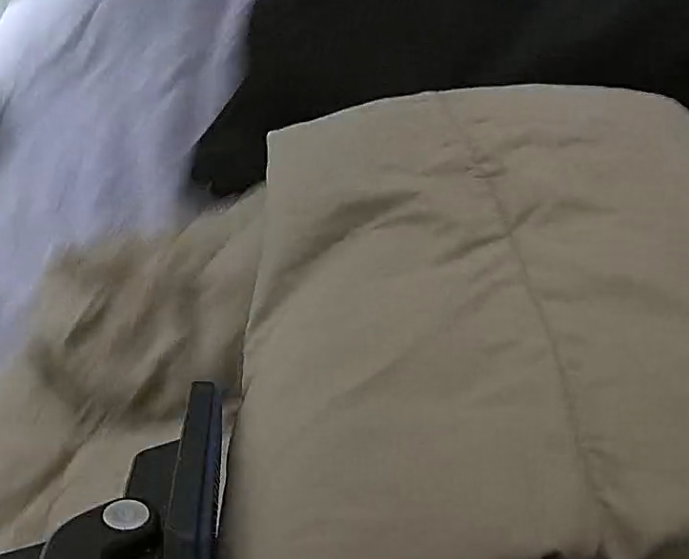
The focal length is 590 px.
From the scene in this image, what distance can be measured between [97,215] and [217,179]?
0.160 metres

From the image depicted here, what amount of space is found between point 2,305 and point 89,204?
0.134 meters

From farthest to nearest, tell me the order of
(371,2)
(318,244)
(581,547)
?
(371,2) > (318,244) > (581,547)

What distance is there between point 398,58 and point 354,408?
32.2 centimetres

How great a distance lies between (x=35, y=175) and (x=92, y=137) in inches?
3.87

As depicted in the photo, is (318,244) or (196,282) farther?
(196,282)

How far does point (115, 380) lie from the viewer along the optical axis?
0.320 meters

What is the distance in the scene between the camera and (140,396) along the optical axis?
31.4 centimetres

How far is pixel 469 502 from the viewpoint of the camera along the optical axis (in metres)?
0.069

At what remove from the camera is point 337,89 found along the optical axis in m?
0.369

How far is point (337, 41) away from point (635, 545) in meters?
0.371

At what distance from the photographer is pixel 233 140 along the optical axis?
1.411 feet

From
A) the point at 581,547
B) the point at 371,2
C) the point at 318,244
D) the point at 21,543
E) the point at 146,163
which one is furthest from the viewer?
the point at 146,163

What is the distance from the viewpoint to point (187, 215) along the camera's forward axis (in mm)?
443

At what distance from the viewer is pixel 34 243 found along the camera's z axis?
53.7cm

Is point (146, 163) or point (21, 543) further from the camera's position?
point (146, 163)

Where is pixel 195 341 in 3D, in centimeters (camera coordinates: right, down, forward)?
(-7.8, 3.3, 30.5)

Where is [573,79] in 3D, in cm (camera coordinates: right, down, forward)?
(13.4, -11.0, 30.3)

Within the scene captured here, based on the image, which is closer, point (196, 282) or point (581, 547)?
point (581, 547)

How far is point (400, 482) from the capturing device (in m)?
0.074

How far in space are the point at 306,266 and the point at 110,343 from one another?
255mm

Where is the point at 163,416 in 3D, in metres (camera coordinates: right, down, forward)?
(-0.099, 0.078, 0.311)

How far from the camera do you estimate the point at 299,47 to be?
385mm
